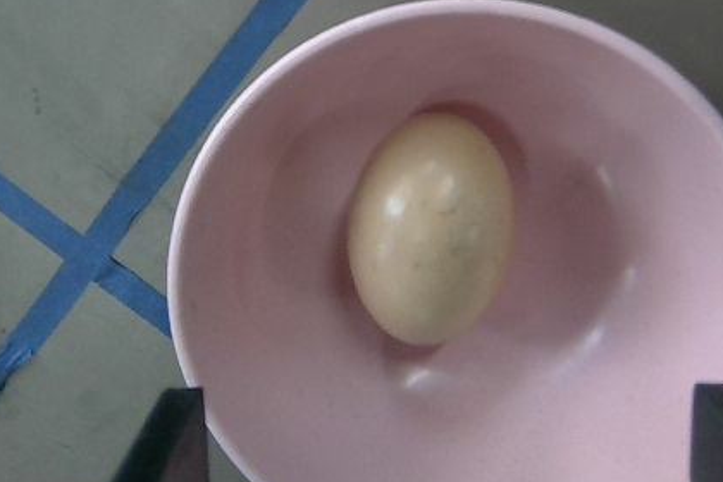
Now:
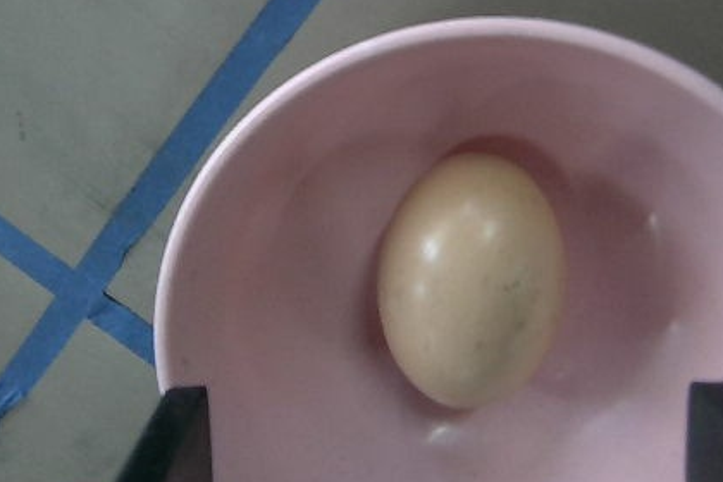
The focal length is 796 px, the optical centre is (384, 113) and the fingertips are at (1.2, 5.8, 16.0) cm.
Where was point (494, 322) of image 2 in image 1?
[449, 268]
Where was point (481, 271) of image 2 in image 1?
[439, 221]
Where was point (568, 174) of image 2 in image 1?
[524, 138]
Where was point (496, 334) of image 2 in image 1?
[451, 279]
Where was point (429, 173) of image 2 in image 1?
[397, 131]
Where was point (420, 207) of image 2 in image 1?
[389, 162]
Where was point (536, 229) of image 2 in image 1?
[490, 183]
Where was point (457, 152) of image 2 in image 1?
[422, 112]
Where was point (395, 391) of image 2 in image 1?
[363, 337]
